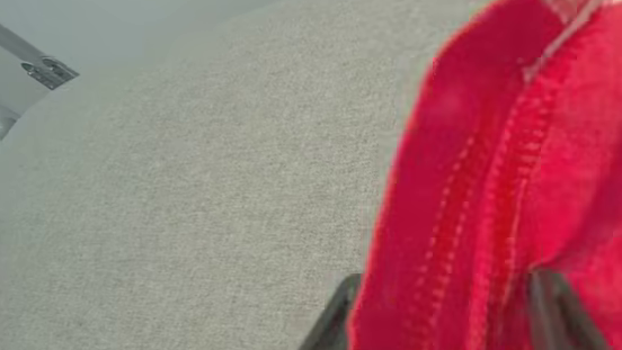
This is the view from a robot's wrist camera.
point x=145, y=279 z-depth: 30.5 cm
estimated depth of point x=410, y=45: 27.9 cm
camera-to-point x=264, y=252 distance: 25.9 cm
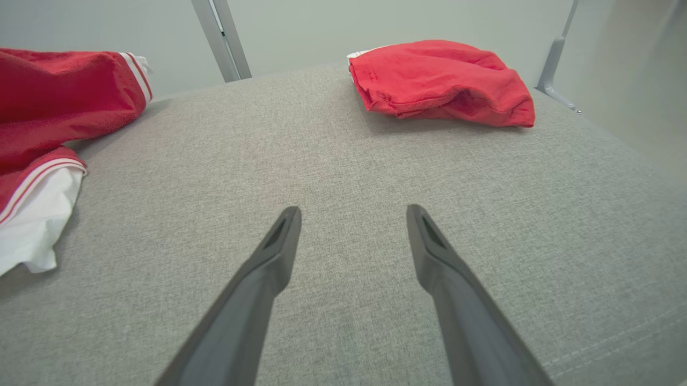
point x=354, y=215 z-depth: 19.2 cm
estimated depth of point x=74, y=344: 14.9 cm
camera-to-point x=198, y=209 distance: 20.6 cm
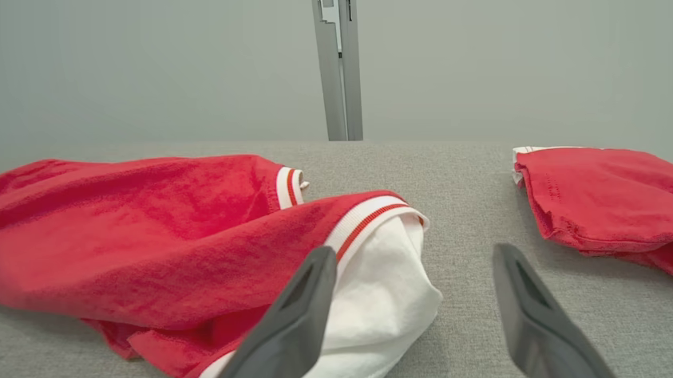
point x=518, y=72 z-depth: 72.8 cm
estimated depth of point x=437, y=269: 26.4 cm
camera-to-point x=36, y=112 distance: 89.0 cm
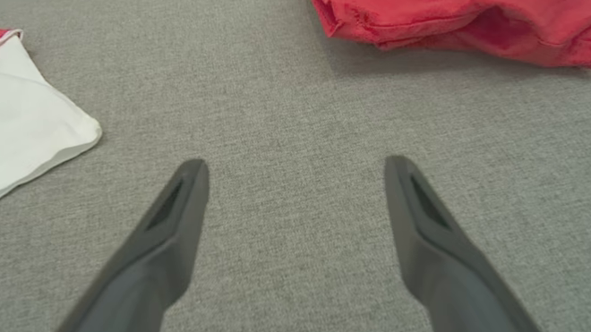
point x=552, y=75 z-depth: 24.5 cm
estimated depth of point x=578, y=16: 22.9 cm
camera-to-point x=88, y=319 distance: 6.7 cm
